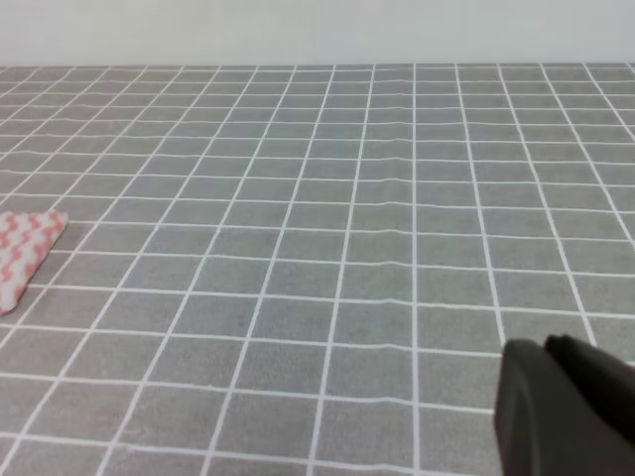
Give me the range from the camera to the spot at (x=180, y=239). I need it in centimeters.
41.5 centimeters
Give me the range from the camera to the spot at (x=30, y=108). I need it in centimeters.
62.3 centimeters
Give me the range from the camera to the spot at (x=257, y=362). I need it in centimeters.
31.7 centimeters
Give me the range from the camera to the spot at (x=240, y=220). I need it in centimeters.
43.0 centimeters
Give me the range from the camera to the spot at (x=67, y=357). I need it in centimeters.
32.7 centimeters
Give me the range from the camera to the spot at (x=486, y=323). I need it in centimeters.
33.3 centimeters
